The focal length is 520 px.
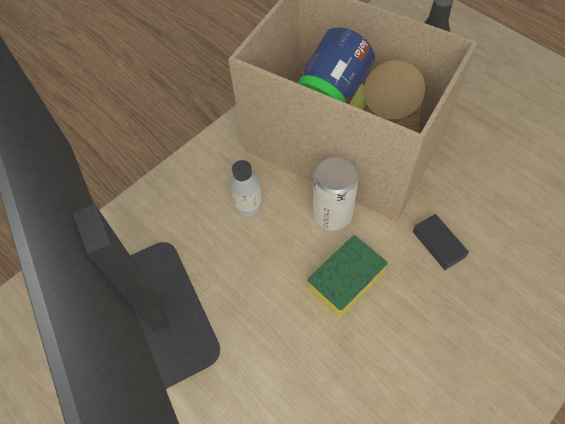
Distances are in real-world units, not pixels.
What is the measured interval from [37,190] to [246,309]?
41.0 cm

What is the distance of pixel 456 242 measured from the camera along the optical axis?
0.812 m

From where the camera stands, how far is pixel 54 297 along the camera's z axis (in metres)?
0.356

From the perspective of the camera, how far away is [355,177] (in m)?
0.762

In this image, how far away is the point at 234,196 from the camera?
0.835 m

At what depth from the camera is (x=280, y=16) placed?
0.827 m

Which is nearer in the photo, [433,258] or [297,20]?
[433,258]

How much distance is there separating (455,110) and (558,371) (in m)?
0.480

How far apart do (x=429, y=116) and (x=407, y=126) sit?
0.087 meters

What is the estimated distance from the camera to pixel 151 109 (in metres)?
1.878

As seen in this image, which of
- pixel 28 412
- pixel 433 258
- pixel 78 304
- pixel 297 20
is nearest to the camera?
pixel 78 304

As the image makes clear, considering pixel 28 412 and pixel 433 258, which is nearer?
pixel 28 412

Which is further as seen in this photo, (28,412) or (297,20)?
(297,20)

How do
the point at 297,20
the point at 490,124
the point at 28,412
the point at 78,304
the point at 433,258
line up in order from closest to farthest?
the point at 78,304 → the point at 28,412 → the point at 433,258 → the point at 297,20 → the point at 490,124

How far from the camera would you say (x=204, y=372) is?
75.1 cm

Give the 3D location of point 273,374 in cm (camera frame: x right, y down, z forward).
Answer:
(-1.3, 23.1, 74.6)

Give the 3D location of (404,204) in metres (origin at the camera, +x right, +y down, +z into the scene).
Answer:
(0.195, -0.012, 0.837)

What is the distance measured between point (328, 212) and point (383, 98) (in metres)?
0.192

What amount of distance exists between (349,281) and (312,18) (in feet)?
1.448

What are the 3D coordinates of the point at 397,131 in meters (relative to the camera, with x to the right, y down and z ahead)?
(0.150, -0.106, 0.684)

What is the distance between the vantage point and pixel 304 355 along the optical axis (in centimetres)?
75.7

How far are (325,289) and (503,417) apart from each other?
29.4cm

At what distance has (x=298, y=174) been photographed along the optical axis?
0.910 metres
